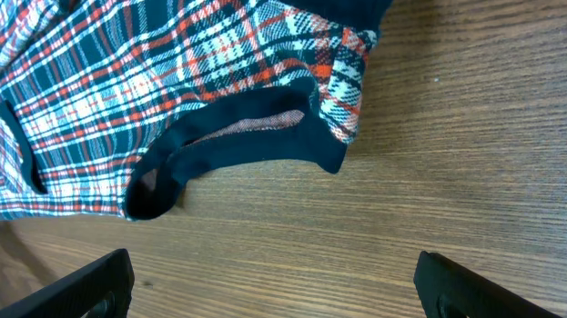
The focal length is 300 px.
What's the 3D distance pixel (192, 44) to the navy-trimmed armhole located at (230, 141)?
5.8 centimetres
What's the 3D distance pixel (311, 200) to pixel (15, 114)?
35.5 centimetres
What's the 3D distance pixel (350, 196) to pixel (481, 305)?
9.7 centimetres
What's the 3D distance pixel (70, 191) to pixel (252, 114)?
26.6 centimetres
How much greater is the camera distance to pixel (15, 114) than to pixel (252, 114)?
15.4 centimetres
